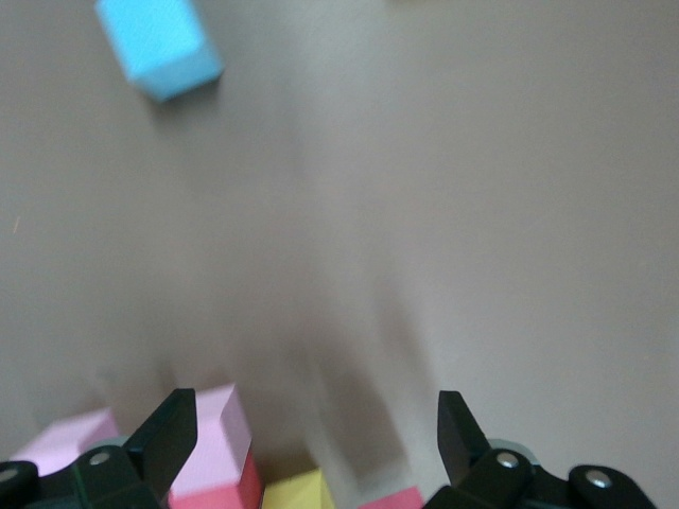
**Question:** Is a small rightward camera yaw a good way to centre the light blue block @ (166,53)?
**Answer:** No

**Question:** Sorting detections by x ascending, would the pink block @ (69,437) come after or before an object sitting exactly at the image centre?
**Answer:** Before

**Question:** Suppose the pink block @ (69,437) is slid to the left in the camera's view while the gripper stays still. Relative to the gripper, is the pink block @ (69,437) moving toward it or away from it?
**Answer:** Away from it

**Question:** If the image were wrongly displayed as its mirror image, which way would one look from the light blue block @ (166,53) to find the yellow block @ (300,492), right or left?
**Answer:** Left

